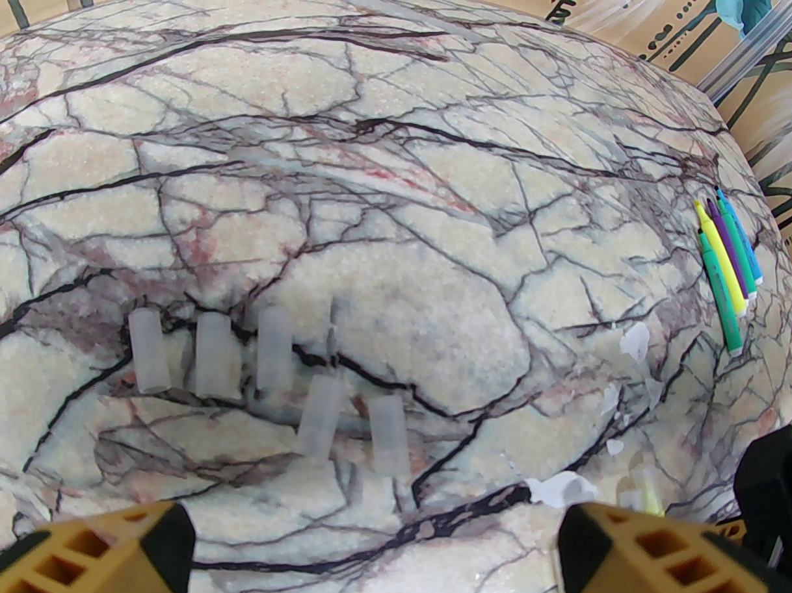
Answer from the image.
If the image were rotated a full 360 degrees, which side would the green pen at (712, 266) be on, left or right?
Right
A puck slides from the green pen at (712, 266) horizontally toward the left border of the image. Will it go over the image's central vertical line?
Yes
